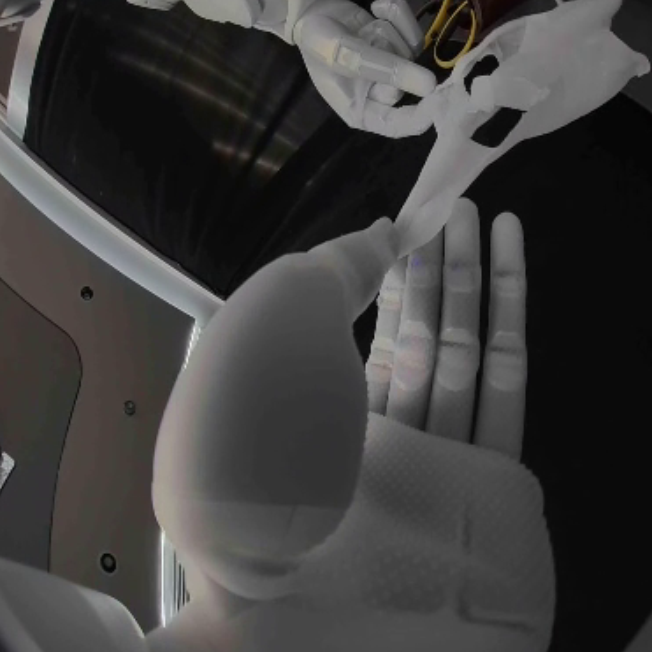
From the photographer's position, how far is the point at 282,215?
4.012ft

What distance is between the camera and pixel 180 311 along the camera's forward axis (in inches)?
47.58

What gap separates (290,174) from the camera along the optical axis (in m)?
1.091

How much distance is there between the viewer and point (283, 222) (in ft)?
4.019

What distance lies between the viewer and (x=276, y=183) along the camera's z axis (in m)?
1.115

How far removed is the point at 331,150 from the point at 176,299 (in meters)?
1.052

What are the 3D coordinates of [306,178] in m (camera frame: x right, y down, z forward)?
(-0.102, -0.590, 1.109)

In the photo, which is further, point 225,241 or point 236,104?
point 225,241

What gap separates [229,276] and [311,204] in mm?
659

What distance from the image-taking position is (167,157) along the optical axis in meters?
0.923

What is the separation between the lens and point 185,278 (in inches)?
50.99

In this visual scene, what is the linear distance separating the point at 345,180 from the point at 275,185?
0.368 m

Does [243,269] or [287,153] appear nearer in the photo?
[287,153]

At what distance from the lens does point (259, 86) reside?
81.1 cm

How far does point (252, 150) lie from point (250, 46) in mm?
389

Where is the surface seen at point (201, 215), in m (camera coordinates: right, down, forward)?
(-0.686, -0.470, 1.154)

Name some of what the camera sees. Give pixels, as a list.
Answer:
- scissors [449, 27]
